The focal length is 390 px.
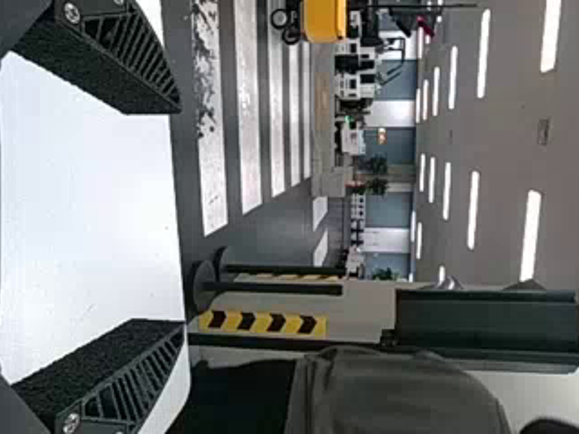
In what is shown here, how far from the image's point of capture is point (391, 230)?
35.145 ft

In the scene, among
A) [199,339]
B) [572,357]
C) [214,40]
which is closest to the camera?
[572,357]

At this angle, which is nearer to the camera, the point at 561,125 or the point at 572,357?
the point at 572,357

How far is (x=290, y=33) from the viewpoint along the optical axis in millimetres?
4253

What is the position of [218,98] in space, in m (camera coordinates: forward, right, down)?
(2.712, -0.477, -0.803)

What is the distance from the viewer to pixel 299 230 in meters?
5.677

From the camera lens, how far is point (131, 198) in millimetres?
549

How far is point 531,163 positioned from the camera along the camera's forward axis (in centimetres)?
385.9

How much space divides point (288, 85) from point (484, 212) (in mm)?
3332

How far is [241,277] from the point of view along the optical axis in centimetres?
303.9

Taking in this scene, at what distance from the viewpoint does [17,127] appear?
381 millimetres

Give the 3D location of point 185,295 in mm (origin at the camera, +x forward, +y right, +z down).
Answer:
(2351, -598, 458)

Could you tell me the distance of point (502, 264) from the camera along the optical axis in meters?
4.663

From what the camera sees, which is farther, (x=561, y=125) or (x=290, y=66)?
(x=290, y=66)

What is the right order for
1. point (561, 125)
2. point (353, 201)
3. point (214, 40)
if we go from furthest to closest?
point (353, 201) > point (561, 125) > point (214, 40)

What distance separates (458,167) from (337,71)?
137.97 inches

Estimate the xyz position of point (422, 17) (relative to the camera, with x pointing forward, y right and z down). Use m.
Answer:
(5.772, 2.023, -3.051)

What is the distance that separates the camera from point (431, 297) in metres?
1.559

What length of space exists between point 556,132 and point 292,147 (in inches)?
115.67

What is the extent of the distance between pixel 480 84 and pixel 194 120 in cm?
511.6

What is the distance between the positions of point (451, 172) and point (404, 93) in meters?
3.415

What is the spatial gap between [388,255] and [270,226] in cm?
737.3

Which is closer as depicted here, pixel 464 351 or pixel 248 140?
pixel 464 351
